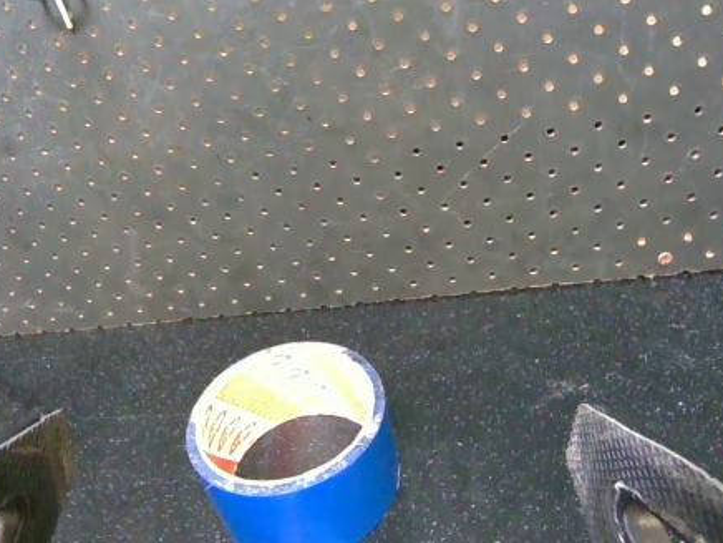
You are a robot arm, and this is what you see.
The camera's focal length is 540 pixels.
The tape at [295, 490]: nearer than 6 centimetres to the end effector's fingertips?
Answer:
no
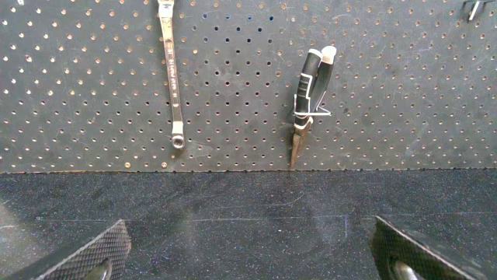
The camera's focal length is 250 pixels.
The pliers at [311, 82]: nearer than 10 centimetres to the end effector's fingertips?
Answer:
no
